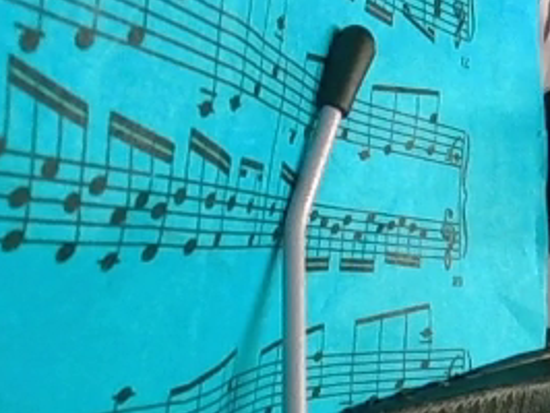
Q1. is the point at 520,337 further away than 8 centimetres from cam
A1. yes

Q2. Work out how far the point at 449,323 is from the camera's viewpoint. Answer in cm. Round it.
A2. 13

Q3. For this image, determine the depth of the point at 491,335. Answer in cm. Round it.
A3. 14

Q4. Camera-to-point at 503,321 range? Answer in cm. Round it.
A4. 15

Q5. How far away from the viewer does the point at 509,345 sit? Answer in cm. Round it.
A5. 15

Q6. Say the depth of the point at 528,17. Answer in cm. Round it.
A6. 16

